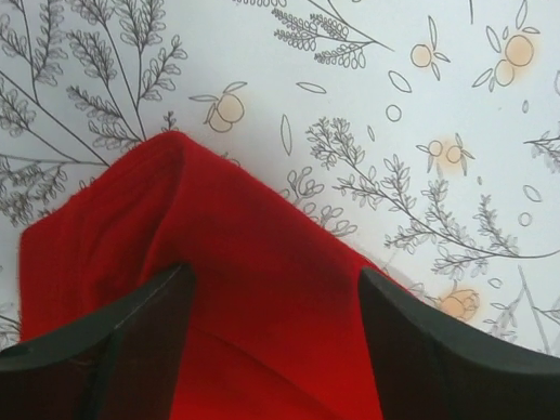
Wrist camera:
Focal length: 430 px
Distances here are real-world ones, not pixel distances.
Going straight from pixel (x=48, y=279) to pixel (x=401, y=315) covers 11.4cm.
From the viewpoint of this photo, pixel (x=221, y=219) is 14.3cm away.
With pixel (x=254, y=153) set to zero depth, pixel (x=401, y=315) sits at -5.2cm.
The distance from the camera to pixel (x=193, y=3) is 13.6cm.
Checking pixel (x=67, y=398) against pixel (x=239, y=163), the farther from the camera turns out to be pixel (x=239, y=163).
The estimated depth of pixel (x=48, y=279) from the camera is 14.0cm.
